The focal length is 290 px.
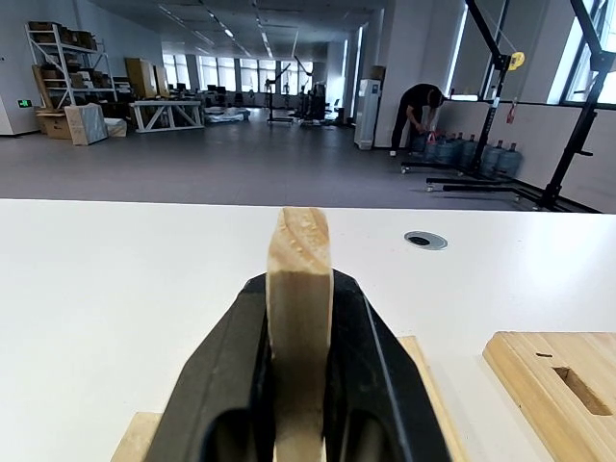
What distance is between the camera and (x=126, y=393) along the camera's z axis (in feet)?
0.630

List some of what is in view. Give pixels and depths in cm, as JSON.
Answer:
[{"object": "crossbar", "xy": [299, 319], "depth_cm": 6.0}]

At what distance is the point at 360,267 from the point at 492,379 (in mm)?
167

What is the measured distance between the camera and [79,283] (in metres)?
0.292

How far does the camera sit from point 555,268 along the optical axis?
0.361 metres

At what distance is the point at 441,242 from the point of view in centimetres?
41.2

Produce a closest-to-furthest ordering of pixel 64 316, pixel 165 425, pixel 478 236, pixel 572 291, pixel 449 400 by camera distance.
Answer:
1. pixel 165 425
2. pixel 449 400
3. pixel 64 316
4. pixel 572 291
5. pixel 478 236

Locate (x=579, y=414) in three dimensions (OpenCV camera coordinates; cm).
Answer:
(15.5, 9.2, 16.4)

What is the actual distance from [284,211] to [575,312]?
1.143 feet

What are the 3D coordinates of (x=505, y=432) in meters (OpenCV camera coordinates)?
(0.123, 0.112, 0.180)

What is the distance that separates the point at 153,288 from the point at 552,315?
1.284ft

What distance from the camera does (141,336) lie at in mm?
235

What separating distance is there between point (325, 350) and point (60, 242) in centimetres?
43.2

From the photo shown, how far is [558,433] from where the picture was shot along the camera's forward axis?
16.5 cm

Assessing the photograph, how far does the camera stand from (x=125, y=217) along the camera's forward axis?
0.434 metres

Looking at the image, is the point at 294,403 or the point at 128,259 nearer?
the point at 294,403

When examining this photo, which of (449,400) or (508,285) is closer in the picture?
(449,400)

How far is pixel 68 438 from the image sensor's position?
0.541 feet
